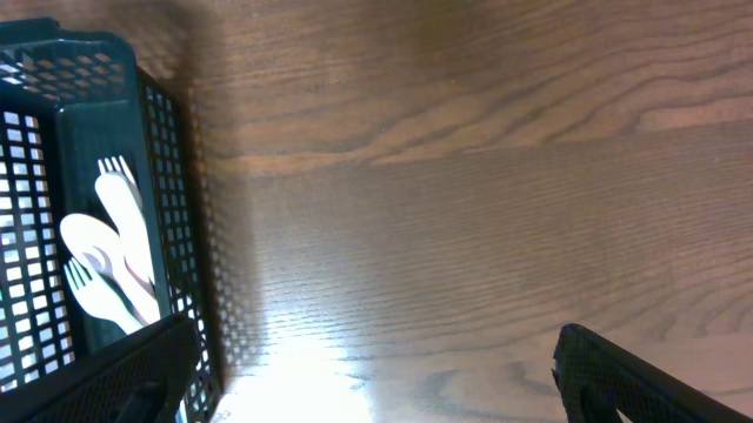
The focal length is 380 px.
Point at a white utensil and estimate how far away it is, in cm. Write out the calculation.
Location: (98, 299)
Edges: (86, 312), (111, 288)
Size in pixels = sqrt((111 - 86)**2 + (312 - 288)**2) = 35 px
Real size ~ 2.6 cm
Depth = focal length * real size / size in pixels = 380 * 2.6 / 35 = 28.2 cm
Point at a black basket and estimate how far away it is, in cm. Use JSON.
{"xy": [87, 111], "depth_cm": 30.5}
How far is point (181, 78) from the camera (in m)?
0.312
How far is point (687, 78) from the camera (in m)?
0.316
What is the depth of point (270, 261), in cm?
31.7
